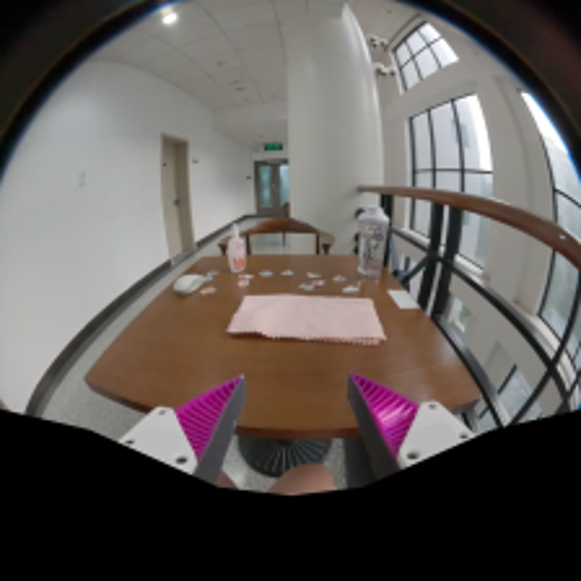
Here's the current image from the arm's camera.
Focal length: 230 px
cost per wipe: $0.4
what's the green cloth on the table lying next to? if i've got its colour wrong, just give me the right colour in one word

pink

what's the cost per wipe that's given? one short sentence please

the cost per wipe is $0.4.

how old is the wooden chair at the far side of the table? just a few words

can't tell from the photo

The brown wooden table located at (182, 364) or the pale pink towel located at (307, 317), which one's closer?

brown wooden table

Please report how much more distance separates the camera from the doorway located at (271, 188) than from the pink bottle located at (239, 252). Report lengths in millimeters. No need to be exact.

6400

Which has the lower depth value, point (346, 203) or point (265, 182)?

point (346, 203)

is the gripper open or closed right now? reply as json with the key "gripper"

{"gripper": "open"}

